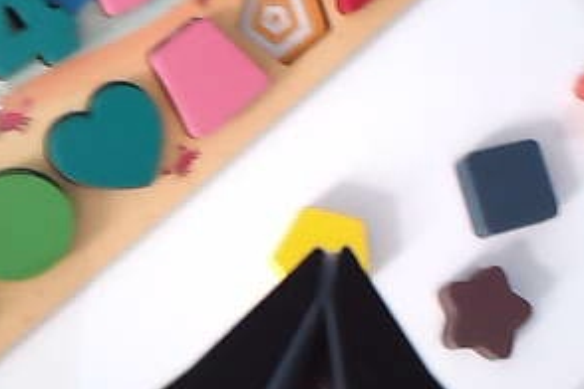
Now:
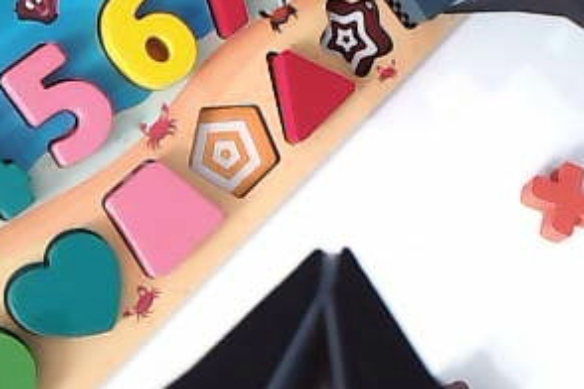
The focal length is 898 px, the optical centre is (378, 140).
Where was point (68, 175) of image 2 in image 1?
[114, 25]
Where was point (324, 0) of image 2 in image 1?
out of view
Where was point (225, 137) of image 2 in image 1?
[275, 2]
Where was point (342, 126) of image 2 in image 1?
[397, 0]
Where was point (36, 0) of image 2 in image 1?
out of view
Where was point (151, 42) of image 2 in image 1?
out of view
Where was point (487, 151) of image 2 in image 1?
[545, 40]
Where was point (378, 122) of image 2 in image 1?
out of view
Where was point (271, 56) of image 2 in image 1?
out of view
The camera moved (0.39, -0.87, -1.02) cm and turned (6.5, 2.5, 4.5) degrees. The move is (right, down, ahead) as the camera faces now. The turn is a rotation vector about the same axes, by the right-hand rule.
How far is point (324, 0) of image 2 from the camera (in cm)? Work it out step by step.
In image 1: out of view, so can't triangulate
Estimated depth ≈ 37.0 cm
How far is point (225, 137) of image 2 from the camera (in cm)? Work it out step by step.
In image 1: (275, 2)
Lens distortion: small
Without the rotation = (275, 2) rotated by (-6.5, -2.5, -4.5) degrees = (230, 114)
Parallax in y = 114 - 137 = -23 px
Pixels from centre = 114 - 140 = -26 px
Depth = (focal length · move down - pixels from centre · move ahead) / parallax = (898 · (-0.87) - (-26) · (-1.02)) / (-23) = (-781.26 - 26.52) / (-23) = -807.78 / (-23) = 35.1 cm
